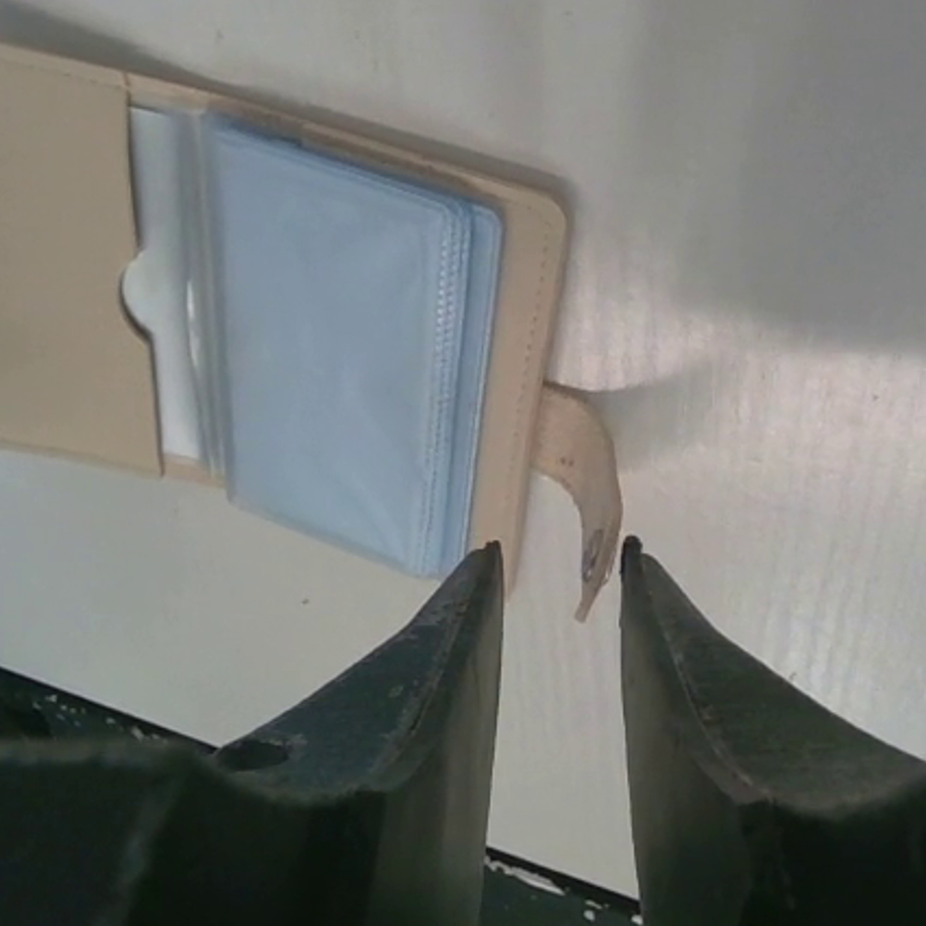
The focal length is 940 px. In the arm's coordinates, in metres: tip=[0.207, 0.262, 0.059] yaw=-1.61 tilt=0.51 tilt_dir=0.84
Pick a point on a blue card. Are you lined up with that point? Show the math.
Blue card: pixel (338, 349)
Where the gripper would land: (658, 418)
Gap right in the image ≈ -0.074 m
Gap up in the image ≈ 0.002 m
Image right, in the arm's axes = (cos(yaw), sin(yaw)) = (cos(-1.61), sin(-1.61)) = (-0.039, -0.999)
Image up, in the arm's axes = (-sin(yaw), cos(yaw)) = (0.999, -0.039)
Move = gap right × image right + gap up × image up = -0.074 × (-0.039, -0.999) + 0.002 × (0.999, -0.039) = (0.005, 0.074) m
Target = tip + move = (0.207, 0.262) + (0.005, 0.074) = (0.212, 0.336) m
Length of the move = √(0.005² + 0.074²) = 0.074 m
Lined up (within 0.02 m)? 0.074 ≥ 0.02, so no
